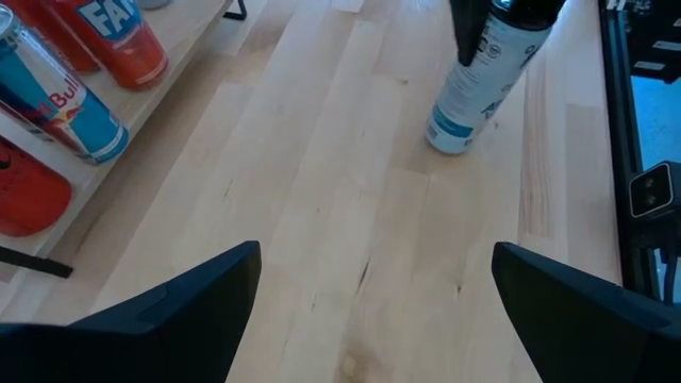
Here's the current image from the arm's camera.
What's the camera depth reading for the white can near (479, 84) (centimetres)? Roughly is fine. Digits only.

29

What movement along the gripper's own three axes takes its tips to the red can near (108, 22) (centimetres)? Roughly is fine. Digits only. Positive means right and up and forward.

[-23, 10, 25]

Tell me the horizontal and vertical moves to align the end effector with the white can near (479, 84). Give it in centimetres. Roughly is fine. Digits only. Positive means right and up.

[10, 4]

